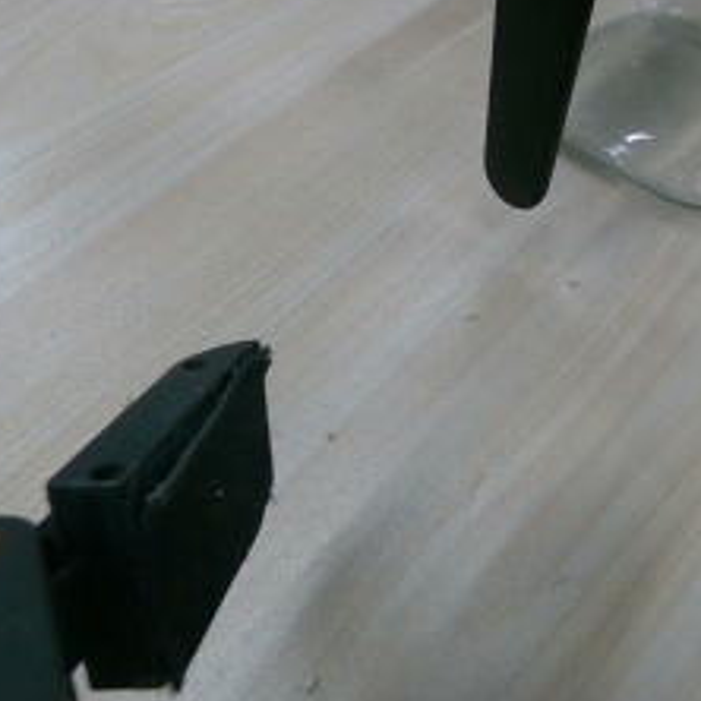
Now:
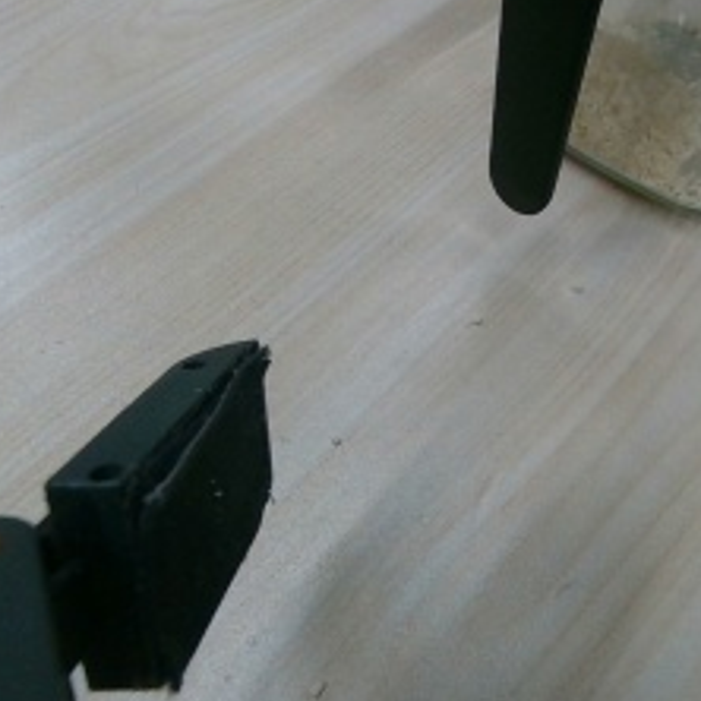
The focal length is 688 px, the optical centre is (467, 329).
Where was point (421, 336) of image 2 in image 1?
[416, 330]
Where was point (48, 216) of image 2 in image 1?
[42, 210]
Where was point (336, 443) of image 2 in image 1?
[330, 438]
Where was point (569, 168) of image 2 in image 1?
[564, 162]
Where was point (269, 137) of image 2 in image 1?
[264, 130]
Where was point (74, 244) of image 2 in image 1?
[67, 238]
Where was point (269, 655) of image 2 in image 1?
[263, 649]
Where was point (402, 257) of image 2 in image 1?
[397, 251]
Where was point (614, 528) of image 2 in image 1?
[608, 523]
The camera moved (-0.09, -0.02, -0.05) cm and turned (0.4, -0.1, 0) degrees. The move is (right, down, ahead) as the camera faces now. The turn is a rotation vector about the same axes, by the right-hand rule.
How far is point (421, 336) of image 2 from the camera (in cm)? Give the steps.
In image 1: (416, 330)
Lens distortion: small
Without the rotation = (416, 330) rotated by (-0.4, 0.1, 0) degrees = (417, 335)
Shift in x = 417 - 421 = -4 px, too small to triangulate
Depth ~ 14.8 cm
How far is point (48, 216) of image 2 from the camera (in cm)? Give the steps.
In image 1: (42, 210)
Lens distortion: small
Without the rotation = (42, 210) rotated by (-0.4, 0.1, 0) degrees = (44, 215)
Shift in x = 44 - 48 = -4 px, too small to triangulate
Depth ~ 16.8 cm
